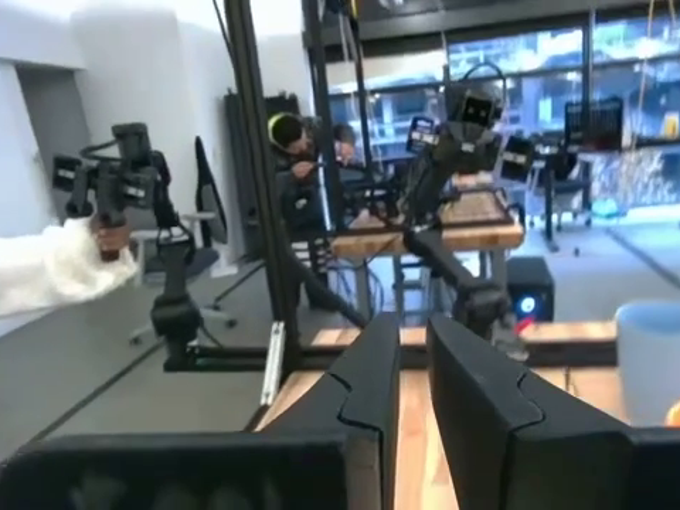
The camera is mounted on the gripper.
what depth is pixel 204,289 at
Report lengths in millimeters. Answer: 4136 millimeters.
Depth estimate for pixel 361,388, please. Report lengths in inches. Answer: 2.7 inches.
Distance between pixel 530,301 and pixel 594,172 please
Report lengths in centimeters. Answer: 270.9 centimeters.
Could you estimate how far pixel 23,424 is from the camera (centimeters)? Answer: 236.4 centimeters.
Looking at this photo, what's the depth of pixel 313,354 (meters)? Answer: 0.943 meters.
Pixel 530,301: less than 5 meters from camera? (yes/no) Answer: Yes.
